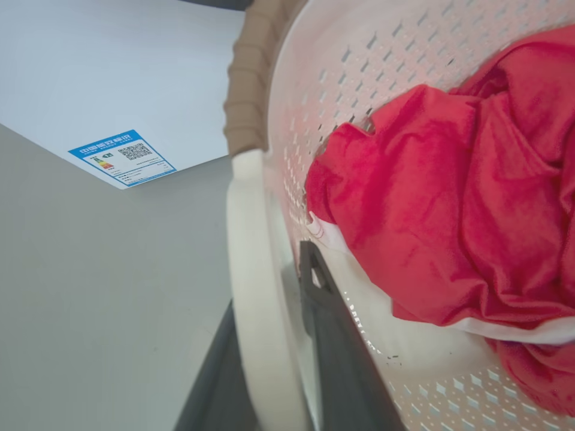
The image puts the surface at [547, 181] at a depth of 174 millimetres.
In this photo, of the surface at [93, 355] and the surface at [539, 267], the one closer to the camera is the surface at [539, 267].
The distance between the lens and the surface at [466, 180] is 188 millimetres.
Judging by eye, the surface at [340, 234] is 197 millimetres from the camera.
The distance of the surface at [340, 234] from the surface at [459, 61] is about 133 millimetres.
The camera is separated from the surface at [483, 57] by 185 millimetres.
